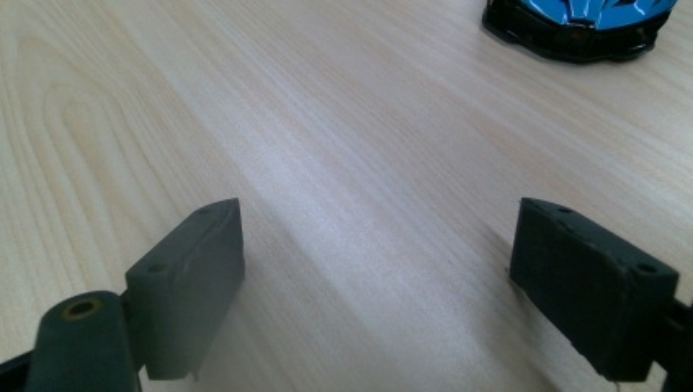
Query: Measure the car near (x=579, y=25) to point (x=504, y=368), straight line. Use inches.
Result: roughly 4.9in
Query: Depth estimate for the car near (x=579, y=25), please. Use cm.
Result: roughly 13.1cm
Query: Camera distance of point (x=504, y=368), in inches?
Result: roughly 3.6in
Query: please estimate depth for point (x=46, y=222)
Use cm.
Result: roughly 11.2cm
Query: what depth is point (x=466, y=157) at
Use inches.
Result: roughly 4.8in
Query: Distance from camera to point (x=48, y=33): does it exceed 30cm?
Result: no
